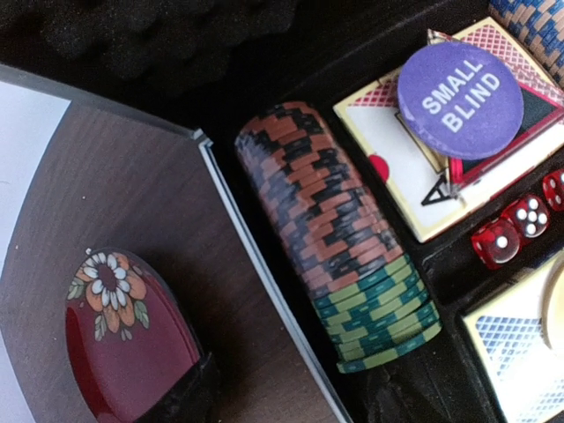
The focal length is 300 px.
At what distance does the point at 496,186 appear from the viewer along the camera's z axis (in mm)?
90

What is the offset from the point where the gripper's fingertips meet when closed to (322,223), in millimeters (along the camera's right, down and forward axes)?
(9, -52, 0)

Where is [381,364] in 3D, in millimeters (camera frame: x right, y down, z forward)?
(30, 47, 85)

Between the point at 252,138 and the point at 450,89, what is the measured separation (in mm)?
74

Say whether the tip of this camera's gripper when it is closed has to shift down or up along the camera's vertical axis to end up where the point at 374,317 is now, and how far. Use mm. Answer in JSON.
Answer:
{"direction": "up", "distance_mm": 23}

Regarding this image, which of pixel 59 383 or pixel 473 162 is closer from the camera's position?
pixel 473 162

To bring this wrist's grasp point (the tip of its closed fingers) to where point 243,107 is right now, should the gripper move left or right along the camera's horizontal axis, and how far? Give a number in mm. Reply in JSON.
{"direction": "left", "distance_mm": 20}

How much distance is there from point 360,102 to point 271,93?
3.6 centimetres

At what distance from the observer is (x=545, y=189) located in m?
0.092

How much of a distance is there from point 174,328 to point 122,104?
0.122 m

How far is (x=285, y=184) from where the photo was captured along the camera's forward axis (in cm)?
9.9

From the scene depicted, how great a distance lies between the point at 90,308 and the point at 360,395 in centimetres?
20.0

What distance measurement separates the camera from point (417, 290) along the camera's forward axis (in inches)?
3.51

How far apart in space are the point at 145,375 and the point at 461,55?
0.789 feet

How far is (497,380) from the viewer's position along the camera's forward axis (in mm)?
81

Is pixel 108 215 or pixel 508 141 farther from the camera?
pixel 108 215

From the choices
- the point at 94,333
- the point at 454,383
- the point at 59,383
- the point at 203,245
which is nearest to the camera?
the point at 454,383

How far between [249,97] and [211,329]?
4.77 inches

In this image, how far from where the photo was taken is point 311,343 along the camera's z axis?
0.103m

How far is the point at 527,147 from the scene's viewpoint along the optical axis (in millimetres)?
85

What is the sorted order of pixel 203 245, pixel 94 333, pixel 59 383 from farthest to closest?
pixel 59 383 → pixel 94 333 → pixel 203 245

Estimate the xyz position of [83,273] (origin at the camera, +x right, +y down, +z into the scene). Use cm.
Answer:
(-15.1, 4.0, 18.0)

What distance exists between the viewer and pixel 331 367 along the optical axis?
3.96 inches

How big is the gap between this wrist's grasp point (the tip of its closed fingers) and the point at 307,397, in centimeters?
5.4

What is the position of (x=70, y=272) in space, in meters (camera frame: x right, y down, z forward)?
(-0.196, 0.048, 0.214)

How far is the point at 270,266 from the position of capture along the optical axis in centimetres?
11.1

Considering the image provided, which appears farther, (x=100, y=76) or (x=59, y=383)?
(x=59, y=383)
